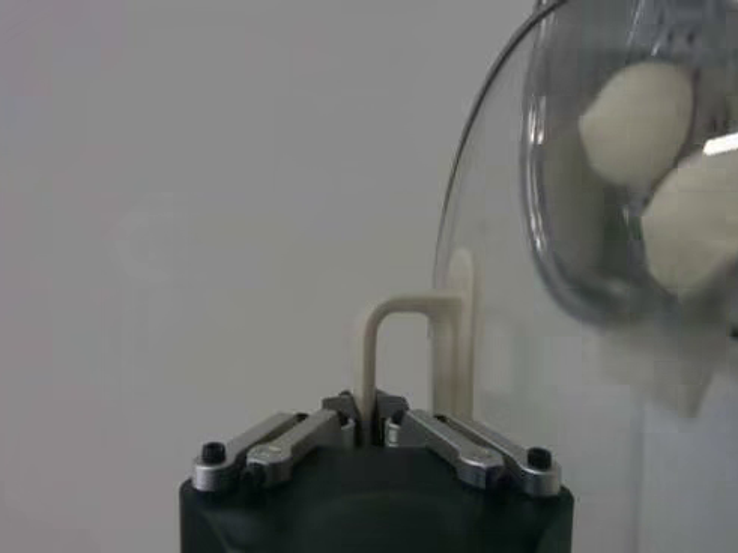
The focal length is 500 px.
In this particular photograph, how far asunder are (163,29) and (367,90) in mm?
244

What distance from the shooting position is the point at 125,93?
0.550 m

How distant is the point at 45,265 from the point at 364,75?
42.9cm

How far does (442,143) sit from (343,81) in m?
0.134

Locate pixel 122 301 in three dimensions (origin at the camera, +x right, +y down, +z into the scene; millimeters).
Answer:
(-289, 29, 562)

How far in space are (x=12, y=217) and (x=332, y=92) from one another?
39.7 cm

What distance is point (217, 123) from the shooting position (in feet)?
1.835

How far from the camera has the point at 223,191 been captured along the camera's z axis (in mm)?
566

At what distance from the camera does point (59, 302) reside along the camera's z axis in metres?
0.555

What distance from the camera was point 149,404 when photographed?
567mm

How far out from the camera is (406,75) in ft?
1.865

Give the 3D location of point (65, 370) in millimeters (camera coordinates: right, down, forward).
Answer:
(-357, 110, 558)

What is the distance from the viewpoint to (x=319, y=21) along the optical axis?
1.826 ft

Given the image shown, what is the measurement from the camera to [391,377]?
1.872ft
